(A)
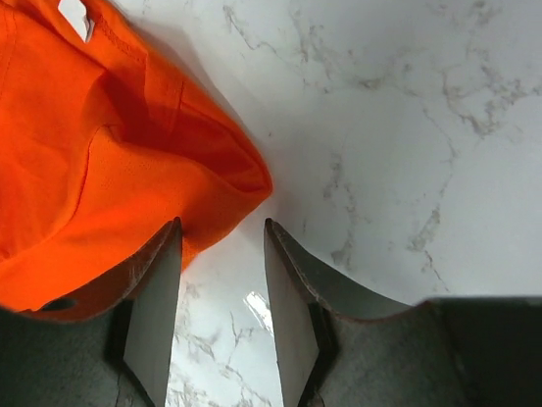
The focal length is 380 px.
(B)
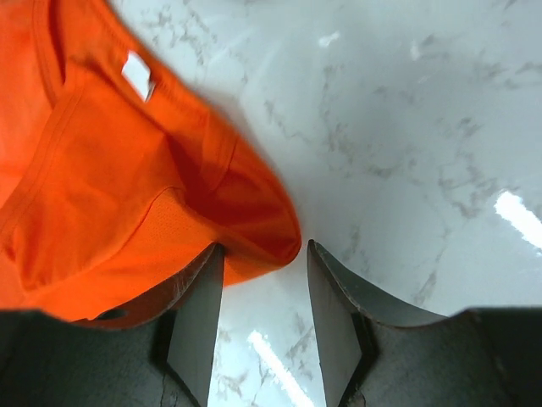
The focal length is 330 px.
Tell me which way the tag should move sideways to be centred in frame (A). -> Right.
